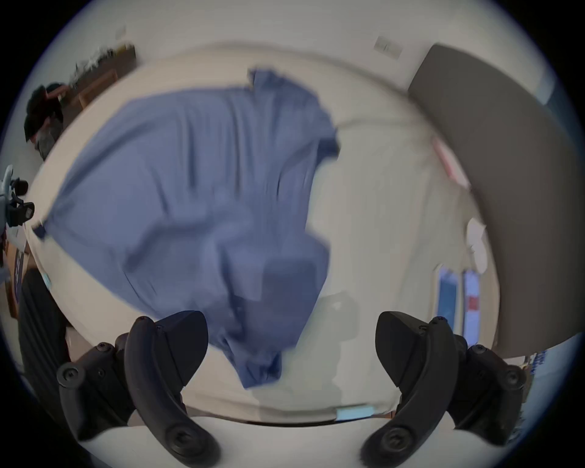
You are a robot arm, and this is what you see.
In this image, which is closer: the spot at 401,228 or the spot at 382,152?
The spot at 401,228

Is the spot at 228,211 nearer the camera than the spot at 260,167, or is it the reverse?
The spot at 228,211

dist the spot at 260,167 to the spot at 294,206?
0.077 m

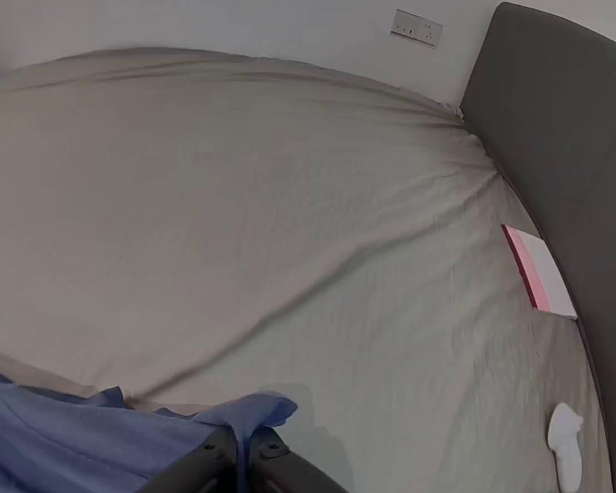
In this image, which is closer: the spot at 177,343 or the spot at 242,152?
The spot at 177,343

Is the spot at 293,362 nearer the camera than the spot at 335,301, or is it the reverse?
The spot at 293,362

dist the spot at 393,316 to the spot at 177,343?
0.262 m

